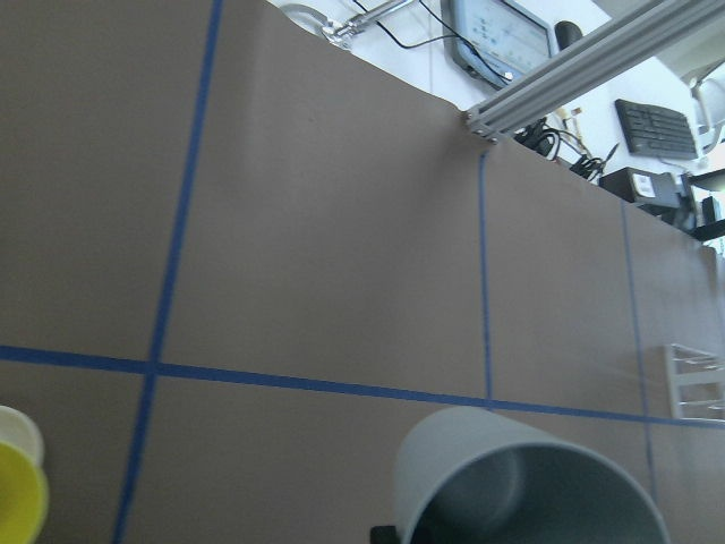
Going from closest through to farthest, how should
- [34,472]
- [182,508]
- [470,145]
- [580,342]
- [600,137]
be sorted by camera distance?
1. [34,472]
2. [182,508]
3. [470,145]
4. [580,342]
5. [600,137]

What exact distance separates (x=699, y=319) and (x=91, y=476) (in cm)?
114.2

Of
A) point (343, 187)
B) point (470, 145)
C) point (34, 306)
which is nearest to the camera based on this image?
point (34, 306)

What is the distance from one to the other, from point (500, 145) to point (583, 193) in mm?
221

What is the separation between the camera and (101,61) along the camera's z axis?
1.472 feet

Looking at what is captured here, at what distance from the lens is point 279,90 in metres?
0.56

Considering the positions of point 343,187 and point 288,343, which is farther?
point 343,187

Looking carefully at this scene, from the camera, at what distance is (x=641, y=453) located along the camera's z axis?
0.83m

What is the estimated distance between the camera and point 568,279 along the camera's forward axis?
81.2 cm

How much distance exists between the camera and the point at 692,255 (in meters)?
1.14

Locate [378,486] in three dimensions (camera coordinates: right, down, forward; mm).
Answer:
(15, 207, 514)

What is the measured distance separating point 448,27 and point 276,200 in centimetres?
59.1

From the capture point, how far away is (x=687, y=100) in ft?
5.50

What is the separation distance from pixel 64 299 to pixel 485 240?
1.664 ft

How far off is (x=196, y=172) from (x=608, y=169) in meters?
1.05

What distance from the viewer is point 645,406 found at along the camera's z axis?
2.853ft

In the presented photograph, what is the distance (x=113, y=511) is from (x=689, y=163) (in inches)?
66.69

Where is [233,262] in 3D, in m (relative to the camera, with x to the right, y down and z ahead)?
(-0.117, -0.011, 0.478)

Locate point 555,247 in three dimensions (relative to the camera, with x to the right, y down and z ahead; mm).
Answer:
(297, -42, 813)

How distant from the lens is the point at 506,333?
69.1cm

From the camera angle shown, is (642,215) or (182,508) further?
(642,215)

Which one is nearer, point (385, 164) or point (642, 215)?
point (385, 164)

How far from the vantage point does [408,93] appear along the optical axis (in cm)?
68.4
